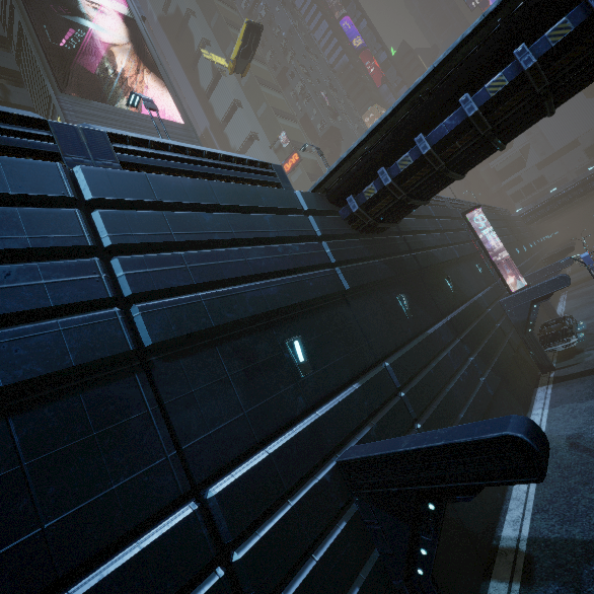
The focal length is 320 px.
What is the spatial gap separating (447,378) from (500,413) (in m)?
4.30

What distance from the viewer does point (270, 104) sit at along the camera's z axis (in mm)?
49972

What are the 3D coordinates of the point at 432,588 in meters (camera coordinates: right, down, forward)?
(2.48, 5.32, 5.73)

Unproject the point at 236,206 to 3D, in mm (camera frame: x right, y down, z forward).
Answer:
(-1482, -2242, 8148)

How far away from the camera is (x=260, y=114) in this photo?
50.4m

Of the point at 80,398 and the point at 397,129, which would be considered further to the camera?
the point at 397,129

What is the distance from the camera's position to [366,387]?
8.15m

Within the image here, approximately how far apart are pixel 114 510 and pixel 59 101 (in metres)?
23.8

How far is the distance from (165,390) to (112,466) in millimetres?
1233

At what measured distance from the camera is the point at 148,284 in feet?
18.8

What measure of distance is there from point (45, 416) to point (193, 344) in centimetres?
229

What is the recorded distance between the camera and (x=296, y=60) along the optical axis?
212 ft

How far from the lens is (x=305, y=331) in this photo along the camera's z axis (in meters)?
7.98

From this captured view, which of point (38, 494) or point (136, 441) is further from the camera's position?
point (136, 441)

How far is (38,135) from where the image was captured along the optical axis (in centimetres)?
623

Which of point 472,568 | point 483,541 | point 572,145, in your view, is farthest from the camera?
point 572,145

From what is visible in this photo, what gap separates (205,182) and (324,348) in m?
4.92

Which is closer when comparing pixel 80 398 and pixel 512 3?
pixel 80 398

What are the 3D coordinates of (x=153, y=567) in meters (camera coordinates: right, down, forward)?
(-1.79, 3.38, 4.04)

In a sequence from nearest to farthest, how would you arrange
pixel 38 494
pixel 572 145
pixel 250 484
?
pixel 38 494 → pixel 250 484 → pixel 572 145

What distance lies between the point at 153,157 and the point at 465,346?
13090 mm

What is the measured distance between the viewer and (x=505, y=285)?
21.3 meters

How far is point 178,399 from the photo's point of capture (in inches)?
211
